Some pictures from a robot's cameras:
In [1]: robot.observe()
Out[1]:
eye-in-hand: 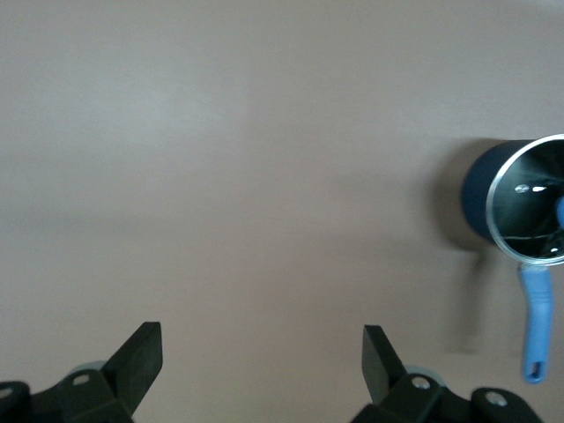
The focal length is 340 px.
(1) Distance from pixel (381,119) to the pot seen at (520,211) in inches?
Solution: Approx. 10.0 in
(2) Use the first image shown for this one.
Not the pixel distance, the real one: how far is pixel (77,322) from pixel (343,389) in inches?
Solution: Approx. 18.3 in
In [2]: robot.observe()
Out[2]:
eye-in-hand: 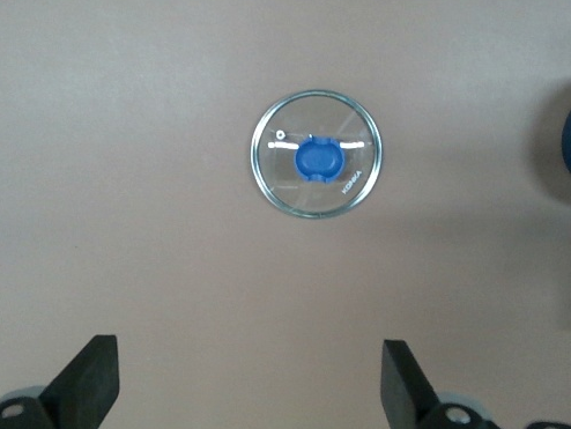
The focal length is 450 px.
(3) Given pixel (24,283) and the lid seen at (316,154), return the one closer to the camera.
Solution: The lid seen at (316,154)
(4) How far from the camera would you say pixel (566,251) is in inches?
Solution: Approx. 24.7 in
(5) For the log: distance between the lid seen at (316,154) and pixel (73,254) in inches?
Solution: Approx. 14.7 in
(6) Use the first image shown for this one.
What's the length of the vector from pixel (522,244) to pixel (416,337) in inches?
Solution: Approx. 8.6 in
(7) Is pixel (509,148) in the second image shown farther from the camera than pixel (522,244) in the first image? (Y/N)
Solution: Y
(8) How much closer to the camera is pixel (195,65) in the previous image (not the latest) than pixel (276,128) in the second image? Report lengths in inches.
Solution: 4.2 in
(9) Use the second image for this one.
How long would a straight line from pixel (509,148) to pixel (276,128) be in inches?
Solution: Approx. 12.2 in
